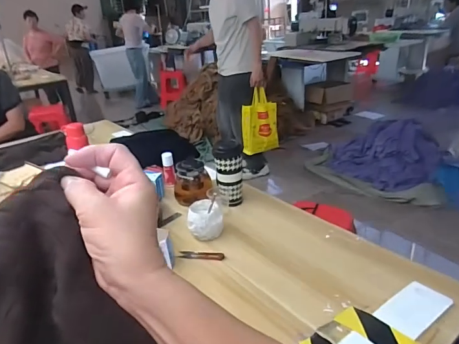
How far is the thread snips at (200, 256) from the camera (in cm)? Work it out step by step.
Opposite edges: (179, 254), (225, 257)
Real size ≈ 11.2 cm
Apparent size = √((225 − 179)² + (257 − 254)²) = 46 px
Focal length ≈ 370 px
Distance = focal length × real size ÷ apparent size = 370 × 11.2 ÷ 46 = 90.1 cm
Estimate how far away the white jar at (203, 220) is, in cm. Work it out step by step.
Opposite edges: (205, 199), (205, 240)
Real size ≈ 11.0 cm
Apparent size = 240 − 199 = 41 px
Distance = focal length × real size ÷ apparent size = 370 × 11.0 ÷ 41 = 99.3 cm
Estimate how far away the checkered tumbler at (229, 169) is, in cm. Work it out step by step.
Opposite edges: (226, 140), (232, 206)
Real size ≈ 19.5 cm
Apparent size = √((232 − 226)² + (206 − 140)²) = 66 px
Distance = focal length × real size ÷ apparent size = 370 × 19.5 ÷ 66 = 109.3 cm
